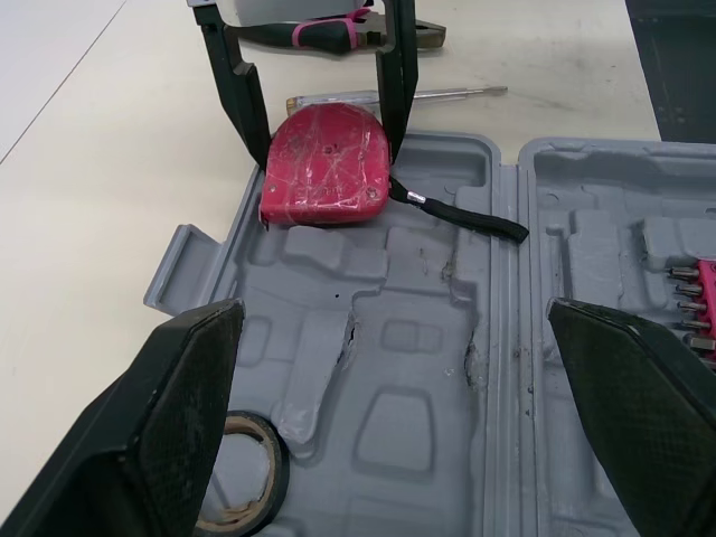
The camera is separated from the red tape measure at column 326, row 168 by 0.201 m.
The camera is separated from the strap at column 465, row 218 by 0.190 m.
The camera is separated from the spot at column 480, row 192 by 0.203 m.
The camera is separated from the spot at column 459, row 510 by 0.150 m.
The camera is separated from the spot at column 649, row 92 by 0.253 m.
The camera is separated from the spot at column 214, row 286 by 0.187 m.
